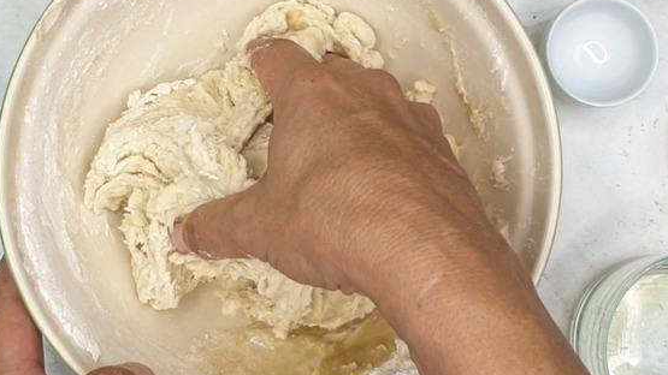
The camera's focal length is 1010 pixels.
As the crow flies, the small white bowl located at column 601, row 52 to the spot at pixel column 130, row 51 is 26.0 centimetres.
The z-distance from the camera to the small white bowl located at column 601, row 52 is 56.2 centimetres.
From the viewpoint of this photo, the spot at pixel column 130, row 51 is 50.8 centimetres away.
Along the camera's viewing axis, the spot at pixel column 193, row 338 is 51.6 centimetres out.
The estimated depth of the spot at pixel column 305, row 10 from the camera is 51.7 centimetres.
